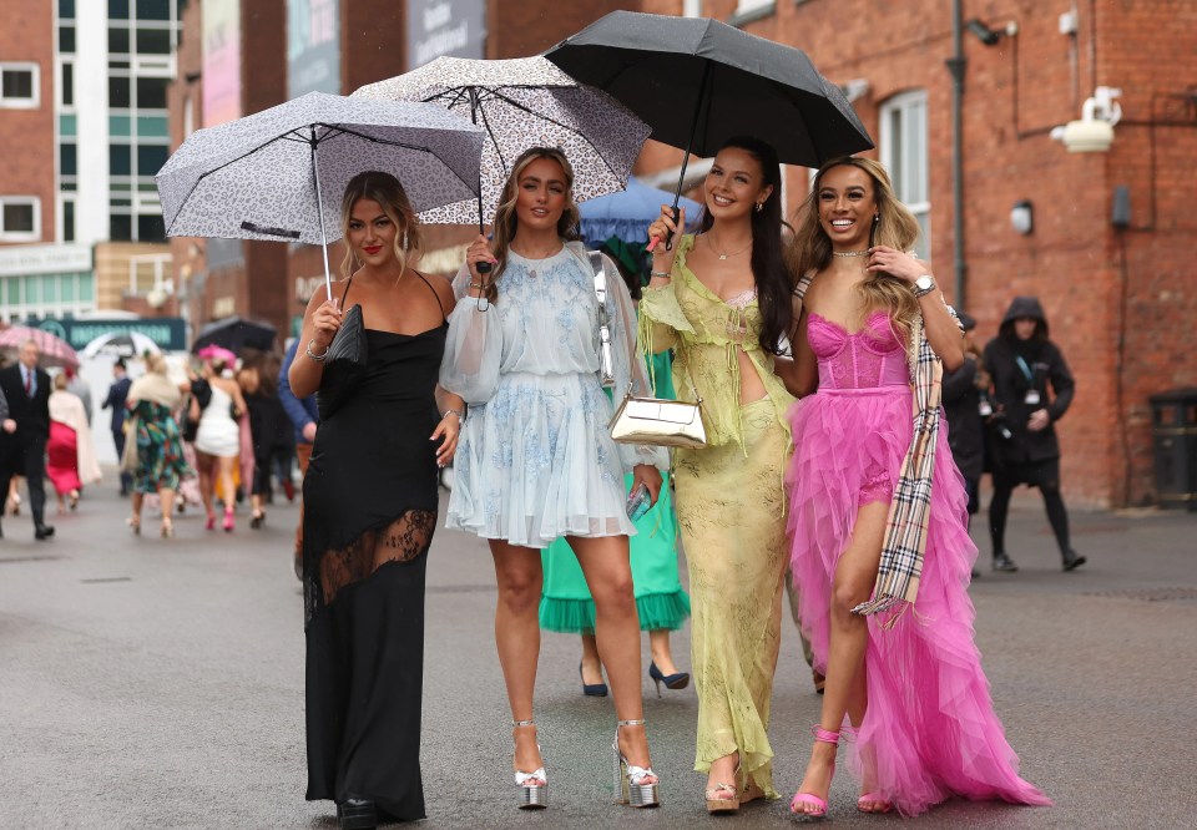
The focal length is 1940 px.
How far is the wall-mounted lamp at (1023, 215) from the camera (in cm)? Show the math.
Opposite edges: (1022, 199), (1022, 235)
True size ≈ 37.1 cm
Size in pixels = 235 - 199 = 36 px
Depth = focal length · true size / size in pixels = 1940 · 37.1 / 36 = 1999.3 cm
